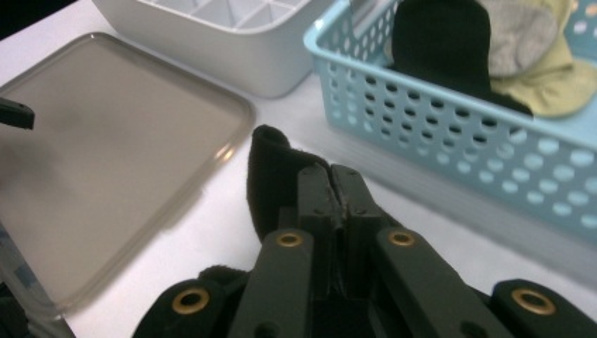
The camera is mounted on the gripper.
Q: Say how far the spot at (376, 182) is from the spot at (399, 261). In mm, please. Roughly is fine.
A: Around 182 mm
Q: Looking at this photo, what's the depth of the spot at (376, 182) (mm)? Roughly is fine.
A: Around 240 mm
Q: The spot at (354, 254) is how far from the camera (mm)? Roughly is fine.
A: Around 79 mm
Q: how much further is the spot at (297, 124) than the spot at (501, 235) from the cam
In mm, please. Roughly is fine.
A: Around 77 mm
Q: The spot at (399, 261) and the spot at (66, 178): which of them is farther from the lens?
A: The spot at (66, 178)
Q: So how far away from us is the spot at (551, 96) in this picture (mm)? Roughly is fine.
A: Around 250 mm
Q: Work out how far the spot at (551, 96) is from the spot at (297, 124). In mm, please. Roughly is fine.
A: Around 212 mm
